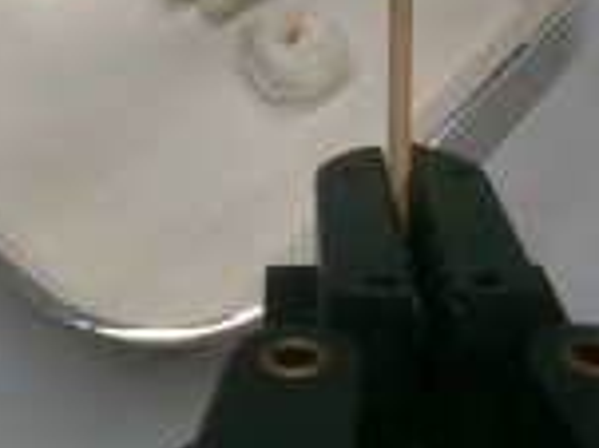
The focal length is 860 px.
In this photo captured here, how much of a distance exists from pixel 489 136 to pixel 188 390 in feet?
0.28

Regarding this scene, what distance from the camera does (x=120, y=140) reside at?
0.17 m

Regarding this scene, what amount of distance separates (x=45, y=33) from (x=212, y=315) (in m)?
0.08

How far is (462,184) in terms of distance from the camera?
0.09m

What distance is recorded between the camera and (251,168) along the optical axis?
173 millimetres

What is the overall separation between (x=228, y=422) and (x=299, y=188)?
4.33 inches

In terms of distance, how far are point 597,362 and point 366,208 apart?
28 millimetres

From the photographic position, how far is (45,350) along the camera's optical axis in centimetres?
15.0

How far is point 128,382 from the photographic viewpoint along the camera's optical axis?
0.15 metres

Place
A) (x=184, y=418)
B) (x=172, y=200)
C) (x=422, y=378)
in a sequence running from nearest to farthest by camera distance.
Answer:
1. (x=422, y=378)
2. (x=184, y=418)
3. (x=172, y=200)

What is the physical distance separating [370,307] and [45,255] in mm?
98

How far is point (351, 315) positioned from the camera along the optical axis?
7.6cm

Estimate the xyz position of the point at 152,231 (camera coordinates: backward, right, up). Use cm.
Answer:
(-16.3, -2.8, -0.1)

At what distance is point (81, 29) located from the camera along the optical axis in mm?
192

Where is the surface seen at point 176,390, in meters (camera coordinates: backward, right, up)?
(-0.148, -0.021, -0.028)

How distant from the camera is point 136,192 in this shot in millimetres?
168

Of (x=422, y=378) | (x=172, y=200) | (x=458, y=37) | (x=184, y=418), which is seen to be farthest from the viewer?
(x=458, y=37)

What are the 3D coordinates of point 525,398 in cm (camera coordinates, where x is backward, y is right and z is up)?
(-6.9, 1.8, -1.4)

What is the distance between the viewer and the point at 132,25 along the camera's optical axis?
194mm

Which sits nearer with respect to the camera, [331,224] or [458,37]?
[331,224]

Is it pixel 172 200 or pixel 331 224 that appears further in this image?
pixel 172 200

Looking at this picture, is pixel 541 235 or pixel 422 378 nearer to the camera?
pixel 422 378
